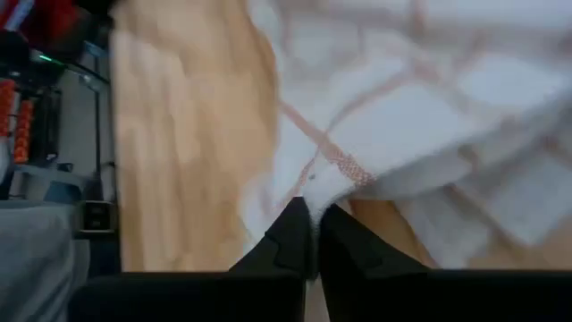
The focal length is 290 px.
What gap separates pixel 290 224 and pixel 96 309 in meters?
0.050

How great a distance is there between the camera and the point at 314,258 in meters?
0.094

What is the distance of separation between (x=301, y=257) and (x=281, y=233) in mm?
12

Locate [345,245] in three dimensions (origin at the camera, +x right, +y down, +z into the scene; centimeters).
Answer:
(1.4, 2.0, 6.8)

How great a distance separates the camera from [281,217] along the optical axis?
8.5cm

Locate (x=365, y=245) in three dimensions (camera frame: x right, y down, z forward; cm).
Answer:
(1.9, 2.0, 6.8)

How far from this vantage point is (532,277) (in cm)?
3.5

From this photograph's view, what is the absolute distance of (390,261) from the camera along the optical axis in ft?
0.199

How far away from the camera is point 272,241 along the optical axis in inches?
2.77

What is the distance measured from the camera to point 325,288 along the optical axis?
8.5 centimetres

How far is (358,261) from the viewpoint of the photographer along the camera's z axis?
6.1cm

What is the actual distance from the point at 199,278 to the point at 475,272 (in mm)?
34

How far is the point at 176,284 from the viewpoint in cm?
3.5

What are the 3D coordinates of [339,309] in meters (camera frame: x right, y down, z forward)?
(0.014, 0.037, 0.073)

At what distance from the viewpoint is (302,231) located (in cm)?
7.6
